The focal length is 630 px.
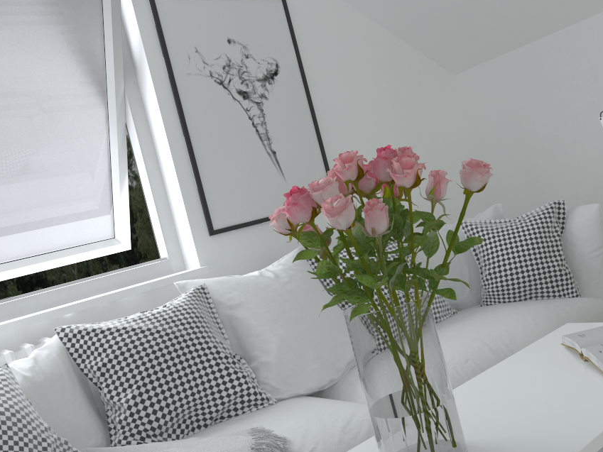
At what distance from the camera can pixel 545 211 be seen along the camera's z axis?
2627 mm

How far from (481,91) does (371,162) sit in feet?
9.07

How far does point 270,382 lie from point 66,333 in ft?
2.17

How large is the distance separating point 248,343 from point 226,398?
0.23 metres

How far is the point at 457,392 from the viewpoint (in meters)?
1.51

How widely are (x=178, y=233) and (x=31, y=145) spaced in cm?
69

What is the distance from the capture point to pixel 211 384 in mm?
1994

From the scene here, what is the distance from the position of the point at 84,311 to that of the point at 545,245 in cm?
184

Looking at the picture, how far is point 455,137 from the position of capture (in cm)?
371

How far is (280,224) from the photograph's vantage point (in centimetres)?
120

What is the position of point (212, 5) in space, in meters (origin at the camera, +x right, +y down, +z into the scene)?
(-0.41, -1.00, 2.85)

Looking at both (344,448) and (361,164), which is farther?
(344,448)

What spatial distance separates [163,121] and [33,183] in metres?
0.60

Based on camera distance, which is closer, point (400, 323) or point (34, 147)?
point (400, 323)

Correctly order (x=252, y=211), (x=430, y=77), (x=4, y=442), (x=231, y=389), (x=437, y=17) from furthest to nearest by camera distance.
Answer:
(x=430, y=77)
(x=437, y=17)
(x=252, y=211)
(x=231, y=389)
(x=4, y=442)

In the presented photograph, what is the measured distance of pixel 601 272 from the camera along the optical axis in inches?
100

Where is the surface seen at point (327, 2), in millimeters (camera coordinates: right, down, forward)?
(134, -1170, 3265)

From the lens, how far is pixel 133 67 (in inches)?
108

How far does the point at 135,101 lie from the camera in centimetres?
273

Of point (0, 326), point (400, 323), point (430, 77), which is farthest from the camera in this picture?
point (430, 77)

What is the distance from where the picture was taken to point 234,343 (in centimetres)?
221

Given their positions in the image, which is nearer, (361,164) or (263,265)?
(361,164)

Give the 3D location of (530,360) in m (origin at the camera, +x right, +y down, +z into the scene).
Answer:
(0.59, 0.34, 1.60)
